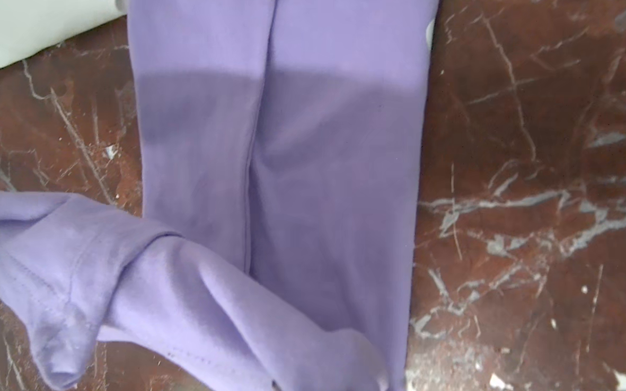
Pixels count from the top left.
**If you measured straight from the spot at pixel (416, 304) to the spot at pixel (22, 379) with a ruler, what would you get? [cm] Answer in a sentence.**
A string stretched from the spot at pixel (416, 304) to the spot at pixel (22, 379) would measure 38.8 cm.

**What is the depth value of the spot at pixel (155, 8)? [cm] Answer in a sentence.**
The camera sees the spot at pixel (155, 8) at a depth of 22.3 cm.

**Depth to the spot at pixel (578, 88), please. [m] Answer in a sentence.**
The spot at pixel (578, 88) lies at roughly 0.152 m from the camera.

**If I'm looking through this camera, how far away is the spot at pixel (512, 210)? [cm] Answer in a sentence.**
The camera is separated from the spot at pixel (512, 210) by 16.4 cm.

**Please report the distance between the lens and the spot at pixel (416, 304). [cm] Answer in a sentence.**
From where the picture was taken, the spot at pixel (416, 304) is about 18.3 cm away.

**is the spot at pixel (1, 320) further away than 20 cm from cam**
yes

